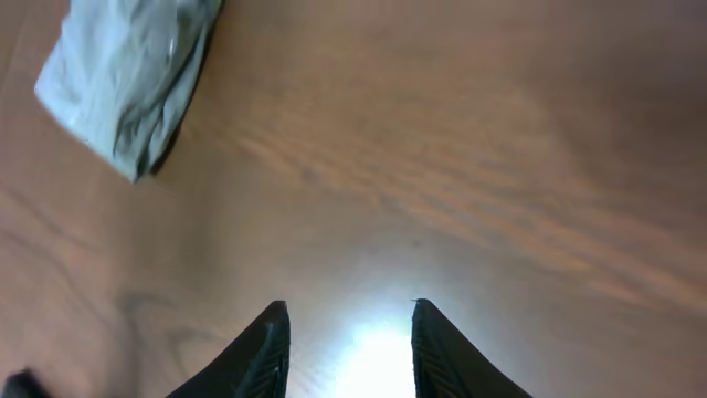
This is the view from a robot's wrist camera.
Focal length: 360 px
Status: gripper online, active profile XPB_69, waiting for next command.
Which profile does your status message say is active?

XPB_69

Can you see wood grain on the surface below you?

Yes, wood grain is visible.

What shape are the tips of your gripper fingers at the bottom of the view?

They are angular and taper to narrow tips at the top.

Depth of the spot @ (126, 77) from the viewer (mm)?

412 millimetres.

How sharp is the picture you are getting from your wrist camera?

It is rather blurry and soft, especially over the surface and the cloth.

